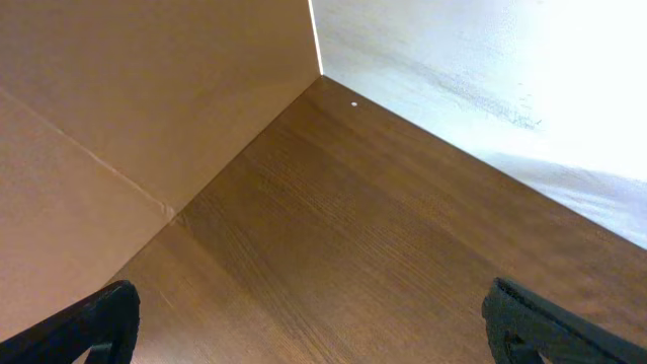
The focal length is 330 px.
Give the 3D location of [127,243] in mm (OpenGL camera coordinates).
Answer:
(-331, -104, -552)

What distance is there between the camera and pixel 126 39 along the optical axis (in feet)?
1.259

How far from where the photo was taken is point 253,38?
0.533 m

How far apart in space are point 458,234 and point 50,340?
53.8 centimetres

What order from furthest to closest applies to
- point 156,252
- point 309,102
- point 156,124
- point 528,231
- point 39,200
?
point 309,102 > point 156,252 > point 528,231 > point 156,124 > point 39,200

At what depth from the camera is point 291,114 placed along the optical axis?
2.258 feet

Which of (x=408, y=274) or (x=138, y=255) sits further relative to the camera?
(x=138, y=255)

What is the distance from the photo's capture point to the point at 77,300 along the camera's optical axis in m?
0.533

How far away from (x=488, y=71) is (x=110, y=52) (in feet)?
1.552

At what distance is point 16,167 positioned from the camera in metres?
0.366

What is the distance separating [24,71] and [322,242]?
1.397ft

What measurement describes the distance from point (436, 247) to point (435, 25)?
32.7cm

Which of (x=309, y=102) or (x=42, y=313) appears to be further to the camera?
(x=309, y=102)

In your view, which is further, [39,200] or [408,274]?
[408,274]

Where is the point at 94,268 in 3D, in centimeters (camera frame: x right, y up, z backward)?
(-36.8, -13.9, -52.6)

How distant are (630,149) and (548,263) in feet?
0.628

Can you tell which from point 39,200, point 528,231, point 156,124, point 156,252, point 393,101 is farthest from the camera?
point 393,101

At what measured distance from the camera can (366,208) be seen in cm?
56.7

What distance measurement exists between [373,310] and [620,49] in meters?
0.424

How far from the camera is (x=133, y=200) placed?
1.690 feet

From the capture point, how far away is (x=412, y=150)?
609 mm

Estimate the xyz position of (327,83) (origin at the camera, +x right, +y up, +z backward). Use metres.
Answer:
(0.009, 0.213, -0.715)

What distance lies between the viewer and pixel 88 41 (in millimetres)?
356
